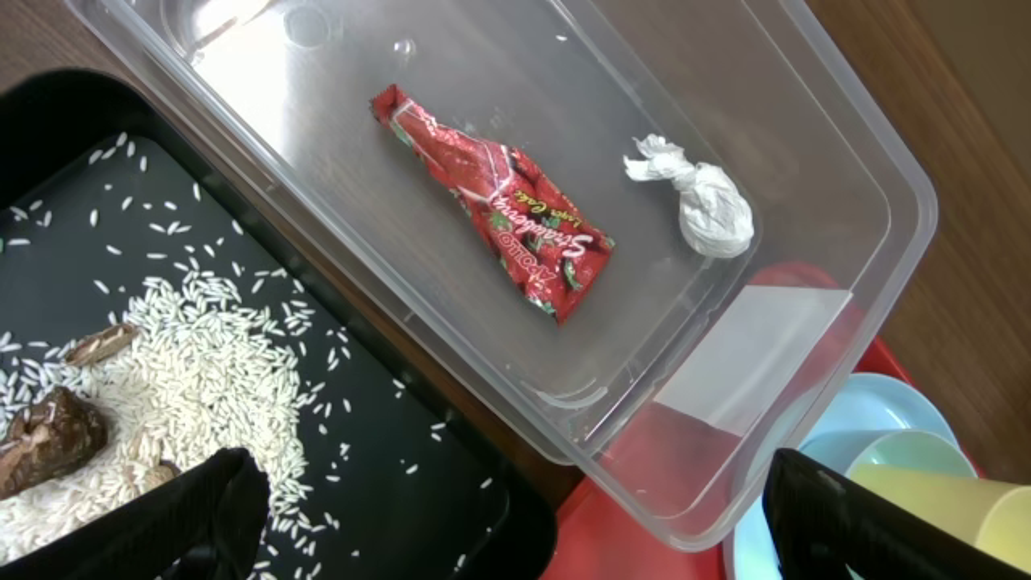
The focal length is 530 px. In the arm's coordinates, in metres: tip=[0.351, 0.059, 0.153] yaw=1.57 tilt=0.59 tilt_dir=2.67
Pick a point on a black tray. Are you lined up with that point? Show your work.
Black tray: pixel (424, 517)
Where the gripper would land: (413, 382)
Offset right in the image ≈ 0.007 m
Offset up in the image ≈ -0.064 m
Image right, in the arm's axes = (cos(yaw), sin(yaw)) = (cos(1.57), sin(1.57)) = (0.001, 1.000)
Image up, in the arm's axes = (-sin(yaw), cos(yaw)) = (-1.000, 0.001)
Move = offset right × image right + offset up × image up = 0.007 × (0.001, 1.000) + (-0.064) × (-1.000, 0.001) = (0.064, 0.007) m
Target = tip + move = (0.351, 0.059) + (0.064, 0.007) = (0.415, 0.066) m
Length of the move = √(0.064² + 0.007²) = 0.064 m
Lined up (within 0.02 m)? 0.064 ≥ 0.02, so no
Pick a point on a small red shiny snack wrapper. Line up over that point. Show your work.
Small red shiny snack wrapper: pixel (553, 250)
Where the gripper would land: (413, 382)
Offset right in the image ≈ 0.066 m
Offset up in the image ≈ 0.065 m
Image right, in the arm's axes = (cos(yaw), sin(yaw)) = (cos(1.57), sin(1.57)) = (0.001, 1.000)
Image up, in the arm's axes = (-sin(yaw), cos(yaw)) = (-1.000, 0.001)
Move = offset right × image right + offset up × image up = 0.066 × (0.001, 1.000) + 0.065 × (-1.000, 0.001) = (-0.065, 0.066) m
Target = tip + move = (0.351, 0.059) + (-0.065, 0.066) = (0.286, 0.125) m
Length of the move = √((-0.065)² + 0.066²) = 0.093 m
Lined up before moving (within 0.02 m)? 0.093 ≥ 0.02, so no
